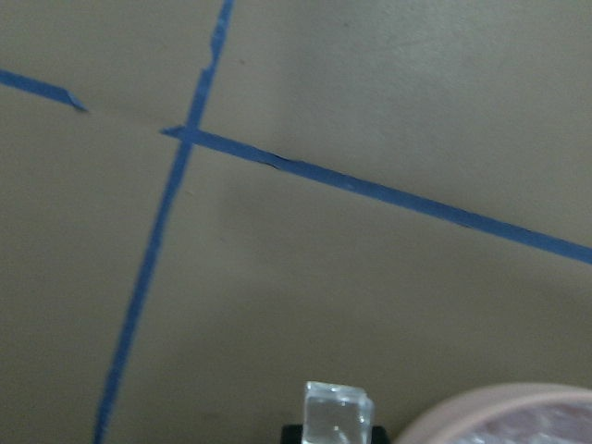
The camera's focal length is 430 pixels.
distance from camera to the spot at x=246, y=388? Tell me briefly. -> Roughly 28.1 centimetres from the viewpoint.
distance camera the spot at x=141, y=174
Tell me briefly. -> Looks like 28.9 centimetres.
Judging from the image, how far is the spot at x=246, y=388 from the spot at x=349, y=141? Answer in a sentence. -> They're about 17.6 centimetres apart.
Let me know the depth of the spot at x=199, y=239. Tell me briefly. -> Somewhere near 28.6 centimetres.
depth from camera for the spot at x=136, y=316
Answer in a sentence. -> That's 28.5 centimetres.
Say the depth of the spot at x=44, y=265. Answer in a sentence. -> It's about 29.0 centimetres away.
